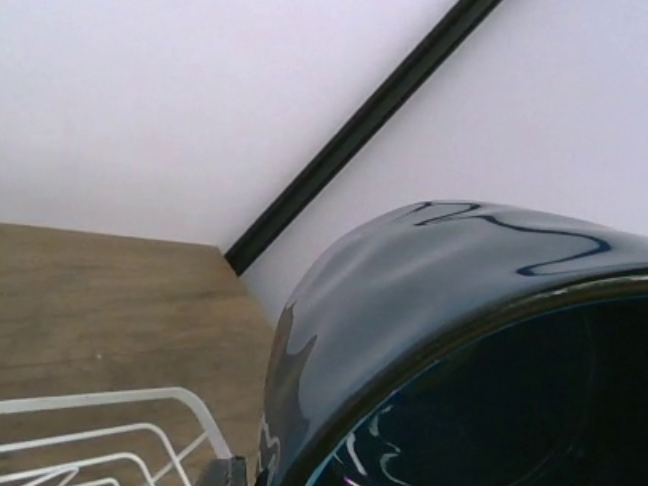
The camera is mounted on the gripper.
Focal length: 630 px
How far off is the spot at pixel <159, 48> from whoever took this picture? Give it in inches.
21.8 inches
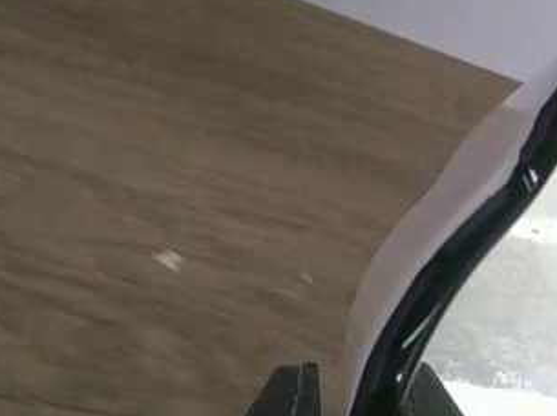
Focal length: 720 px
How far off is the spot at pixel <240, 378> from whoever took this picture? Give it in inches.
12.2 inches
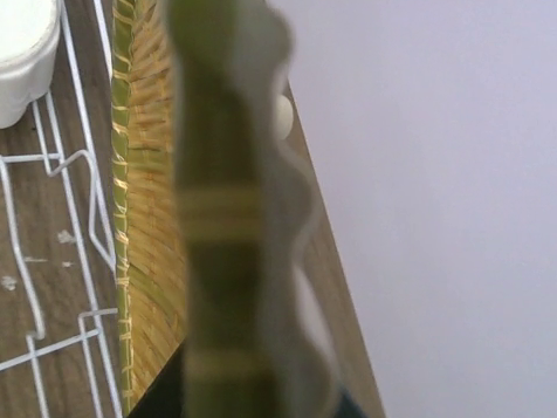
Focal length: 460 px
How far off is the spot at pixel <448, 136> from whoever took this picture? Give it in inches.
16.3 inches
